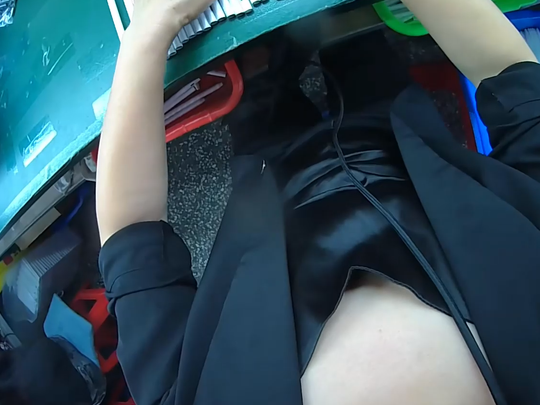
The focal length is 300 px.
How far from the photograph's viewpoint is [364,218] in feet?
0.748

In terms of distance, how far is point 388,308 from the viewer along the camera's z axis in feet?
0.531

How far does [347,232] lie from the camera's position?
223mm

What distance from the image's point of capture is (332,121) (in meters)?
0.436

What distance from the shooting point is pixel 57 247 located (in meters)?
1.216

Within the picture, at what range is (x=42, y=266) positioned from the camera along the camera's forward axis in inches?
44.39

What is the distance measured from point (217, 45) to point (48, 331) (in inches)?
66.23

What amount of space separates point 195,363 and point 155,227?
136 mm

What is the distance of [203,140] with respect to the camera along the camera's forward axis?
1.139m

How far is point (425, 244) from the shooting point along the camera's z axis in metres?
0.184

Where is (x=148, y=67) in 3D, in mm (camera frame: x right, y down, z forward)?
(-110, -122, 231)

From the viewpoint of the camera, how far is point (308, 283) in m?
0.195

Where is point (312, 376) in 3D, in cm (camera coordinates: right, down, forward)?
(2.4, 10.2, 15.1)

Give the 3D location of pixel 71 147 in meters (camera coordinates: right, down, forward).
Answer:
(-0.275, -0.078, 0.334)
